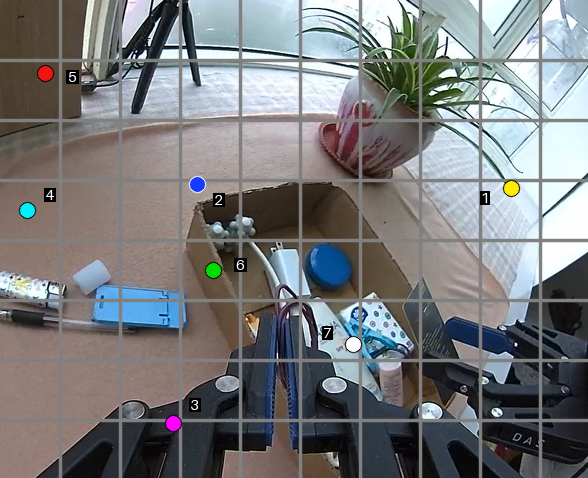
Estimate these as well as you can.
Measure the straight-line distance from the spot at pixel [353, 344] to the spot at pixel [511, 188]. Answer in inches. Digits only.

50

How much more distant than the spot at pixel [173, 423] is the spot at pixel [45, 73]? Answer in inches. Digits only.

7

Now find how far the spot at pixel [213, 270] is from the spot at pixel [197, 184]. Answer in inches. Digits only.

6

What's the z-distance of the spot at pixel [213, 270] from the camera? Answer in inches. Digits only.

9

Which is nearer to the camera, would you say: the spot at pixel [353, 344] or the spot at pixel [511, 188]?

spot at pixel [353, 344]

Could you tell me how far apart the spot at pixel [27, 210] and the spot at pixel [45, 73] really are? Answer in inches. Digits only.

7

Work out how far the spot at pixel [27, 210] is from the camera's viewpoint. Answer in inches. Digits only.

9

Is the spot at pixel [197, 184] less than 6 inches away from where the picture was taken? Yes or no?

no

